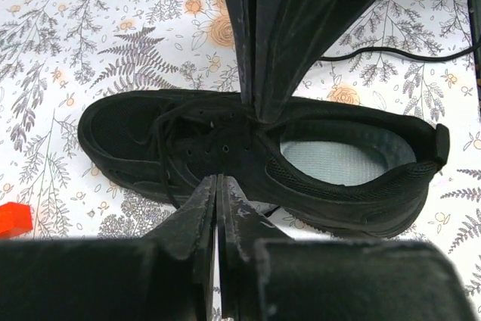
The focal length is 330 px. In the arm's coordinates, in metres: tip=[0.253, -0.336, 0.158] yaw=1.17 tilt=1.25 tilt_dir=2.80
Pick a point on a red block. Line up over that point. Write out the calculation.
Red block: pixel (10, 224)
Where the gripper would land: (250, 224)
Offset right in the picture ~ -0.214 m
Offset up in the picture ~ 0.000 m
Picture right, in the arm's axes = (cos(yaw), sin(yaw)) = (cos(1.17), sin(1.17)) = (0.390, 0.921)
Picture up, in the arm's axes = (-sin(yaw), cos(yaw)) = (-0.921, 0.390)
Move = offset right * picture right + offset up * picture up = -0.214 * (0.390, 0.921) + 0.000 * (-0.921, 0.390) = (-0.083, -0.197) m
Target = tip + move = (0.253, -0.336) + (-0.083, -0.197) = (0.170, -0.533) m
Length of the move = sqrt((-0.083)**2 + (-0.197)**2) = 0.214 m
Already lined up (within 0.02 m)? 0.214 >= 0.02, so no
